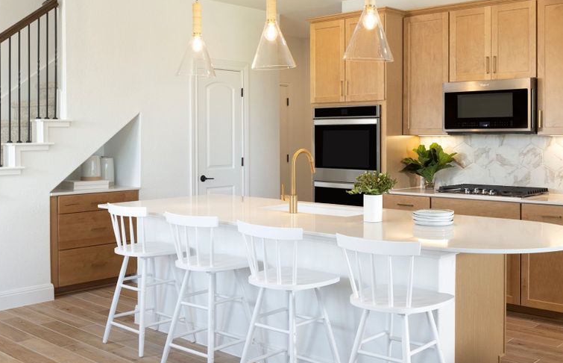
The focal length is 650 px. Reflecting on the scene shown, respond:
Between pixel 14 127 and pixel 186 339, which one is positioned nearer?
pixel 186 339

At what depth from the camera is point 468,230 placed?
10.3ft

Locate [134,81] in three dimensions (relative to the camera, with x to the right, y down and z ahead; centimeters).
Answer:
(-131, -90, 587)

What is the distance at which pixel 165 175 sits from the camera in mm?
6158

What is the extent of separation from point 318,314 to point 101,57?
324cm

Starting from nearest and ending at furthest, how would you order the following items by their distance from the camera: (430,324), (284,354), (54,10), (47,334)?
(430,324), (284,354), (47,334), (54,10)

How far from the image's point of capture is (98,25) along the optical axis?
558cm

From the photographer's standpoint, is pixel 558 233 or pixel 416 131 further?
pixel 416 131

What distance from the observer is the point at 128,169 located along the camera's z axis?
6.08m

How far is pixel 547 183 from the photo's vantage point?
521cm

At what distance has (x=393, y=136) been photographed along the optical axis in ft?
18.7

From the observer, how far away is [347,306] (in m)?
3.37

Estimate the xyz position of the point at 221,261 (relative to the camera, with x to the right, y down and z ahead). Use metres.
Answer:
(-0.34, 0.45, 3.70)

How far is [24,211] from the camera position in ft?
17.2

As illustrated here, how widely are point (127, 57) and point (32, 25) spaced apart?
132 cm

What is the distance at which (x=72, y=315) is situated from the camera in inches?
193

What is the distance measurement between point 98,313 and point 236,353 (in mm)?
1476

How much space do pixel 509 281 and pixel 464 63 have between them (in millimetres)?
1785

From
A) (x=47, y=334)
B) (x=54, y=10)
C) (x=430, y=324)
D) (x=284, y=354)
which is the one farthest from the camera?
(x=54, y=10)

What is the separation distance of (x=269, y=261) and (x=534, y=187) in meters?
2.62

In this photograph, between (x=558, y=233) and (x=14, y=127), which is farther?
(x=14, y=127)

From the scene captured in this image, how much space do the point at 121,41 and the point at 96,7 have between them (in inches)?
14.1

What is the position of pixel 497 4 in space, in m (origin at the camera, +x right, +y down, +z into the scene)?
(1.69, -1.39, 5.08)
